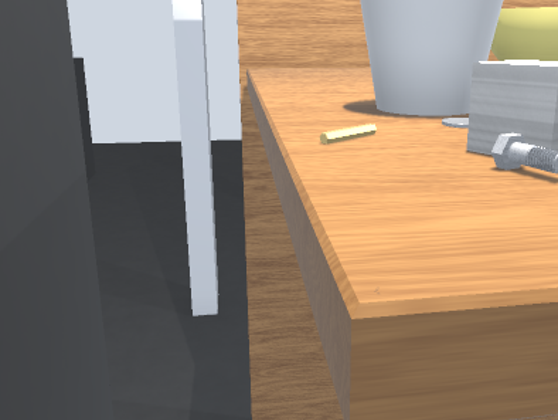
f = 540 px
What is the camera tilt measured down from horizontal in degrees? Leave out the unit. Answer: 18
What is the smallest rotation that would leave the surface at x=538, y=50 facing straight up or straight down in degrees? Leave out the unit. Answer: 54
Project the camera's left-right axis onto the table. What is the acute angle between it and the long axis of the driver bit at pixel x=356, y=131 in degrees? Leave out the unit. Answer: 42
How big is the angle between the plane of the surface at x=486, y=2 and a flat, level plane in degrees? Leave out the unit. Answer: 79
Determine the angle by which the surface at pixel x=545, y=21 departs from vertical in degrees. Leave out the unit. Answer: 16
